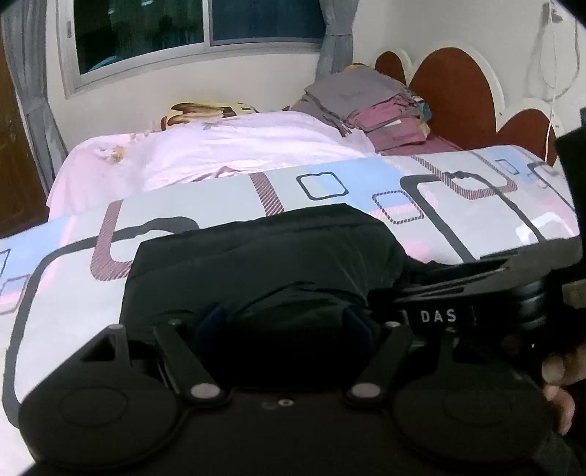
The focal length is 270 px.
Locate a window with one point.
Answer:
(197, 26)

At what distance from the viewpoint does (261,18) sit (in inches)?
47.22

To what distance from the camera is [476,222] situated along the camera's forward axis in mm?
340

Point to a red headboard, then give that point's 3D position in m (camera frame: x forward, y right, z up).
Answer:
(455, 91), at (1.057, 0.907, 0.844)

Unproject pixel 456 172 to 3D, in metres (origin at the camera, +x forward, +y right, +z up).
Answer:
(0.453, 0.345, 0.155)

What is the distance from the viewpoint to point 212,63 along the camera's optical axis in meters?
1.27

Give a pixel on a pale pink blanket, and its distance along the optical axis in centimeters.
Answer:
[227,146], 54.9 centimeters

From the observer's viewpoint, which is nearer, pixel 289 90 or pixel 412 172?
pixel 412 172

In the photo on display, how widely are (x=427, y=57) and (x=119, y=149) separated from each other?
1.60 m

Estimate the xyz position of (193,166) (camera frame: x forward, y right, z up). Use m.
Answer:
(0.487, -0.175, 0.159)

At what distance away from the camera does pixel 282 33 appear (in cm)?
131.0

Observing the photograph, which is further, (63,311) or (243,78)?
(243,78)

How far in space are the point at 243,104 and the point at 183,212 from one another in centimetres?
118.8

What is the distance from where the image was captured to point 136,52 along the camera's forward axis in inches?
42.26

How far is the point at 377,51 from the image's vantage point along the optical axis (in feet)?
4.75

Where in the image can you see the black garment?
[256, 256]

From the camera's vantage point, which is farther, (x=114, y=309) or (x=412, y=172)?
(x=412, y=172)

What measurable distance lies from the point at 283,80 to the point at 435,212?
1.55 meters

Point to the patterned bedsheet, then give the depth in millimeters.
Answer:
[349, 189], 381 millimeters

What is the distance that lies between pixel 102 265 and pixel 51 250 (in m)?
0.12

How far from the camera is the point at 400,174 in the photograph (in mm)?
423

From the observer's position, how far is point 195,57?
122.7 centimetres
